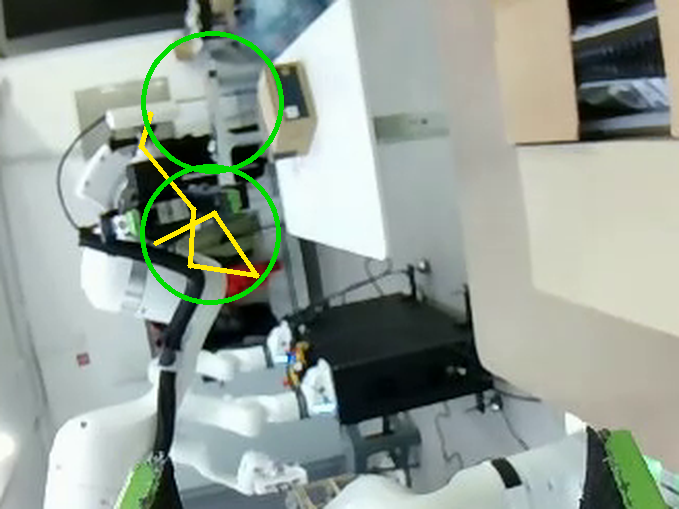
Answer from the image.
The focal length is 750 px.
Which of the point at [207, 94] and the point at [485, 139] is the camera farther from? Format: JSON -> {"estimate": "point at [207, 94]"}
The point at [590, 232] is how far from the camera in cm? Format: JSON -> {"estimate_cm": 56}
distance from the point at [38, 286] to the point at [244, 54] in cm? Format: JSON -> {"estimate_cm": 239}
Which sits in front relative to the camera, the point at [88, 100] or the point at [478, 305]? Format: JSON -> {"estimate": "point at [478, 305]"}
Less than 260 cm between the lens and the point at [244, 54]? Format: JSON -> {"estimate": false}
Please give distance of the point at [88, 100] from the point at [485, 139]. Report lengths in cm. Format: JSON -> {"estimate_cm": 515}
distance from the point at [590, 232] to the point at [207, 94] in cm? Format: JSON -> {"estimate_cm": 489}
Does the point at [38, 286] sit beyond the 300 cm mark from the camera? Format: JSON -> {"estimate": true}
